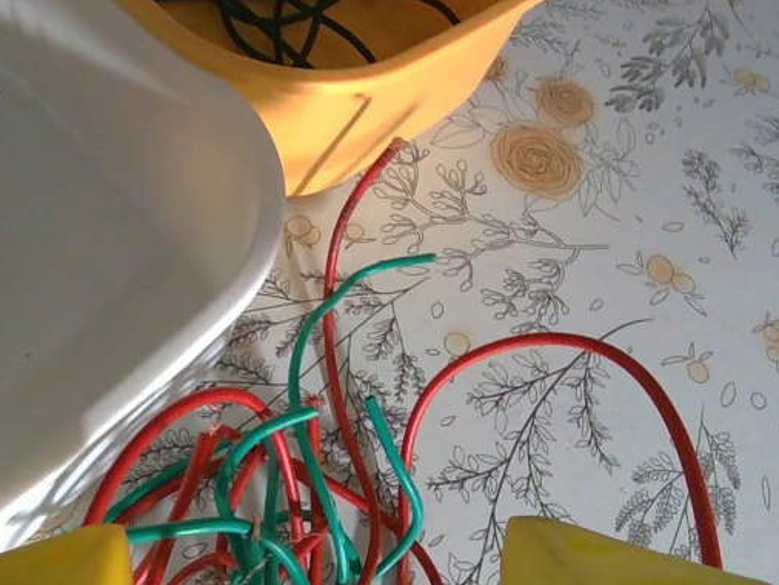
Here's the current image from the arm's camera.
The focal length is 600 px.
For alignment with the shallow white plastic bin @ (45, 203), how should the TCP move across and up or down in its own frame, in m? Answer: 0.09 m to the left, 0.02 m up
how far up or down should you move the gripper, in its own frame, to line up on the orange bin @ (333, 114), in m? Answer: 0.05 m up
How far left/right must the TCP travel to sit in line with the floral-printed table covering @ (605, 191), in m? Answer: 0.12 m to the right
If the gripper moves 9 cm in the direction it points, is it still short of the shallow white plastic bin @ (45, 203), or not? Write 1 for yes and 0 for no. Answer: 1
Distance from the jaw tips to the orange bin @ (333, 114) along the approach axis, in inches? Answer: 4 in
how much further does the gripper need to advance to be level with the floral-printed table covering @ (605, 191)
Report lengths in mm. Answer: 176 mm
